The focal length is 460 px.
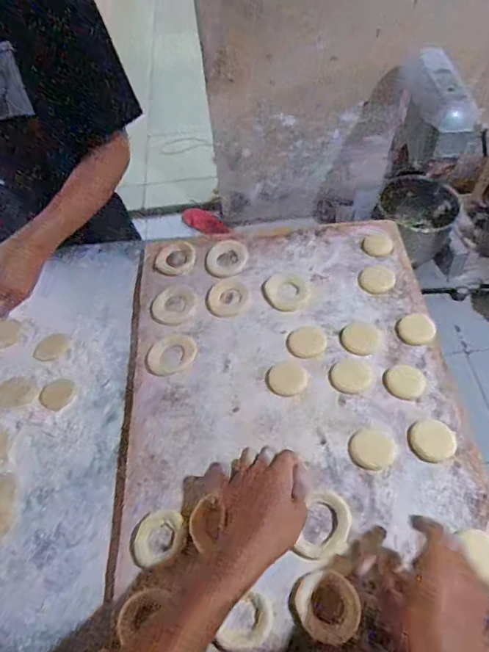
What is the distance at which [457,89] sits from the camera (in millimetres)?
1370

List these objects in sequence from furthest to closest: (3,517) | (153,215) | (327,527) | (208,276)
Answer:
(153,215) > (208,276) > (3,517) > (327,527)

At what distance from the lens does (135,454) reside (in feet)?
1.852

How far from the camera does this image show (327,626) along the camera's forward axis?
1.451 ft

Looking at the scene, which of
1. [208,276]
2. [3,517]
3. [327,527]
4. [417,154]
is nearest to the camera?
[327,527]

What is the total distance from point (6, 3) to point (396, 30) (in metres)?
1.507

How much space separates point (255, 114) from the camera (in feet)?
5.880

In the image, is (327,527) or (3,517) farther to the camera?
(3,517)

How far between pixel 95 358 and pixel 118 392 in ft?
0.227

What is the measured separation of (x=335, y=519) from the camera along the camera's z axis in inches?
19.59

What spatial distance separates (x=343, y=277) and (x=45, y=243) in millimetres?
454

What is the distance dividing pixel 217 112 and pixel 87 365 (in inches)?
55.45

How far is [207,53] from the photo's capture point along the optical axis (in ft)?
5.239

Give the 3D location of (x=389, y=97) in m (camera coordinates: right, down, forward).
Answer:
(0.559, -0.882, 1.761)

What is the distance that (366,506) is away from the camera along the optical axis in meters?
0.506

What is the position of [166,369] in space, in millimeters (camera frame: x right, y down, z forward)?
(-108, 60, 629)

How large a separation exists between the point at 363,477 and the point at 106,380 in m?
0.369

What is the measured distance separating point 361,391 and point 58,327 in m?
0.464

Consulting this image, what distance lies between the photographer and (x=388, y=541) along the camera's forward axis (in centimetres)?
48.3

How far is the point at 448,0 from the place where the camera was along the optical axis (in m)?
1.757

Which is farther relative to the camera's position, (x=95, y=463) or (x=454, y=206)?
(x=454, y=206)

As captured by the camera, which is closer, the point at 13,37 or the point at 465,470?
the point at 465,470

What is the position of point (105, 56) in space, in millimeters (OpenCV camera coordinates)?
(-210, -407, 689)
